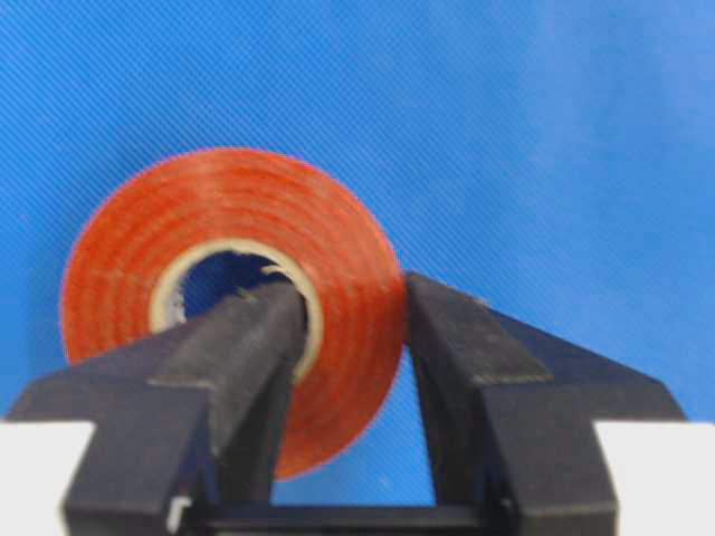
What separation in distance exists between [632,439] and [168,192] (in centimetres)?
10.1

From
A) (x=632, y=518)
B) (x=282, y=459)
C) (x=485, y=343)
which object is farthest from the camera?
(x=282, y=459)

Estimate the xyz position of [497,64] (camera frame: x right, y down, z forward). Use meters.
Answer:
(0.039, -0.051, 0.181)

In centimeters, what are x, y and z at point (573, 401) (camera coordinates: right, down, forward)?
(2.9, 1.8, 9.0)

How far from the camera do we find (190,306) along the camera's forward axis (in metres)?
0.171

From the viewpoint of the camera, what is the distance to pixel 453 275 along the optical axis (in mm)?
186

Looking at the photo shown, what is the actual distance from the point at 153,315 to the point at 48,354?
5.1 centimetres

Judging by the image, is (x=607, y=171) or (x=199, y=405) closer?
(x=199, y=405)

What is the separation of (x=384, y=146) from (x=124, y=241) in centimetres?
7.0

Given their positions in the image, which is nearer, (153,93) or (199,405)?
(199,405)

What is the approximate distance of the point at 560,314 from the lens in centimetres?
18.8

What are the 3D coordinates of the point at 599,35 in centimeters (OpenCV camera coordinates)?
(6.5, -5.8, 18.1)

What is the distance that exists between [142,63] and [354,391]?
0.096 meters

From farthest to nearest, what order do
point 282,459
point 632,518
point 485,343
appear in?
1. point 282,459
2. point 485,343
3. point 632,518

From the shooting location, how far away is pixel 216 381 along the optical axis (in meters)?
0.094

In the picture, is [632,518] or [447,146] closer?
[632,518]

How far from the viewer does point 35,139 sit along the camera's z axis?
0.581ft

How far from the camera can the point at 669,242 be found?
0.188m

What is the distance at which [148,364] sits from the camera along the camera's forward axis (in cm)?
9.9

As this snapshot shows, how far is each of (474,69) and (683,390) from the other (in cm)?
10.3

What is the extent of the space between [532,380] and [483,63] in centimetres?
10.8

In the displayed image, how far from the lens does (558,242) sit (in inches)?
7.34

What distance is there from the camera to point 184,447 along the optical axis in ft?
0.270
